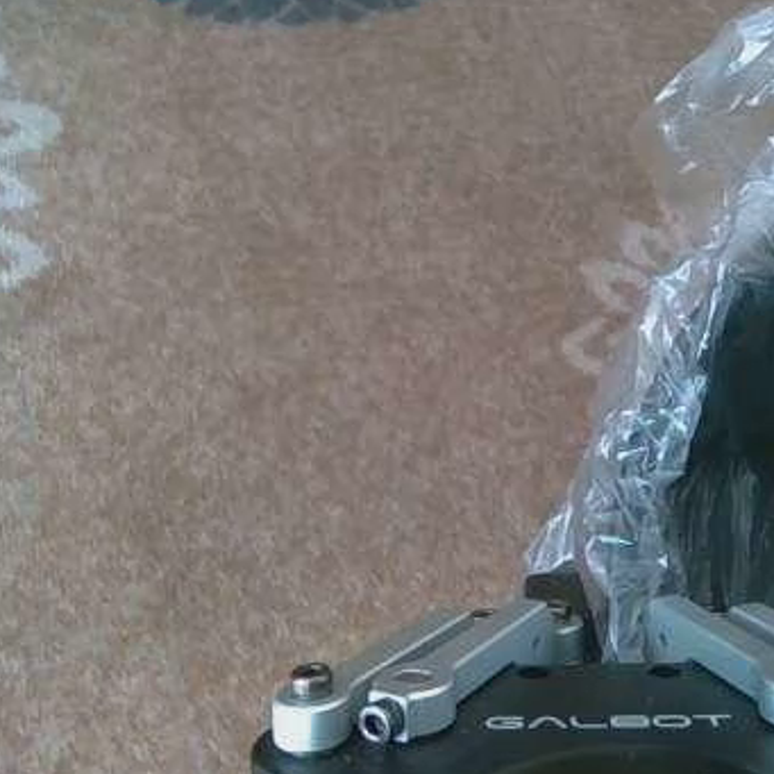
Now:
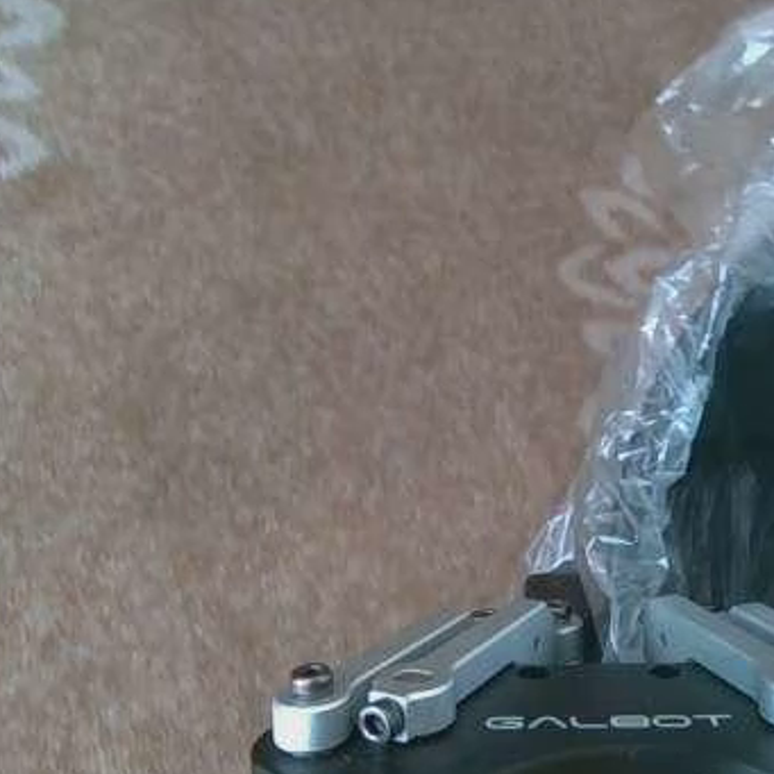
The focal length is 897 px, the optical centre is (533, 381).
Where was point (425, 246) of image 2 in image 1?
[427, 331]
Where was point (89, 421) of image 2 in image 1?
[96, 533]
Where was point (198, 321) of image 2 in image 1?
[202, 423]
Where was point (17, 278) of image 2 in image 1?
[20, 390]
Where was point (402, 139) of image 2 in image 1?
[400, 223]
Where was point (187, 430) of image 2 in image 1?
[194, 536]
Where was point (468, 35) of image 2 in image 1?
[462, 112]
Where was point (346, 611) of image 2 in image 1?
hidden
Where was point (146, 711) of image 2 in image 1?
out of view
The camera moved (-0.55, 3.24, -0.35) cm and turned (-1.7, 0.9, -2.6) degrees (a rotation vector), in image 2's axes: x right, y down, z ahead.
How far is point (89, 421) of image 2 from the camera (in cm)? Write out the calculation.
Same point in image 1: (96, 533)
Lens distortion: small
Without the rotation = (96, 533) rotated by (1.7, -0.9, 2.6) degrees = (74, 487)
Parallax in y = 487 - 421 = 66 px
Pixels from centre = 487 - 381 = 106 px
Depth = (focal length * move down - pixels from centre * move ahead) / parallax = (897 * 3.24 - 106 * (-0.35)) / 66 = (2906.28 - (-37.1)) / 66 = 2943.38 / 66 = 44.6 cm
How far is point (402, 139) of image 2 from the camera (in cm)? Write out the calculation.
Same point in image 1: (400, 223)
Lens distortion: small
Without the rotation = (400, 223) rotated by (1.7, -0.9, 2.6) degrees = (393, 189)
Parallax in y = 189 - 139 = 50 px
Pixels from centre = 189 - 381 = -192 px
Depth = (focal length * move down - pixels from centre * move ahead) / parallax = (897 * 3.24 - (-192) * (-0.35)) / 50 = (2906.28 - 67.2) / 50 = 2839.08 / 50 = 56.8 cm
